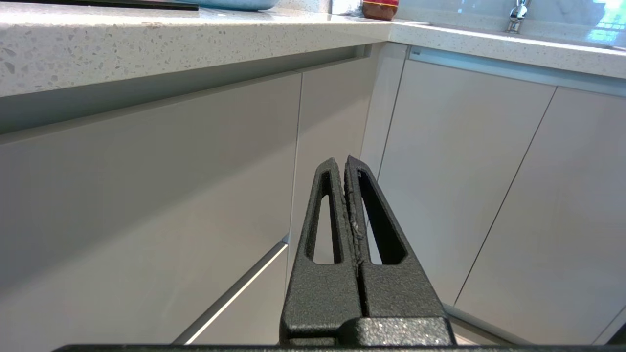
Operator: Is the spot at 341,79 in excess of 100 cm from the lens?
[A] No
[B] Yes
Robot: A
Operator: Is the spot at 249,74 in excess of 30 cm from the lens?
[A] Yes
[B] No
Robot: A
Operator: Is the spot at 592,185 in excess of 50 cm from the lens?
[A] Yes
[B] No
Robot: A
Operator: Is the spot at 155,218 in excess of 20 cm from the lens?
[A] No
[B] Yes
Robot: B
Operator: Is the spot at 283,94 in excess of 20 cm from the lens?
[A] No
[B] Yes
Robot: B
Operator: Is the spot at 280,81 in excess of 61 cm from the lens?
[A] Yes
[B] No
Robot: B
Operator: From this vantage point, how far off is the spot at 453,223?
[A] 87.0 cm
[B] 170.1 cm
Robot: A
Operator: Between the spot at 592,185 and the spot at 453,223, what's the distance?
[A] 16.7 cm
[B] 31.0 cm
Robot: B
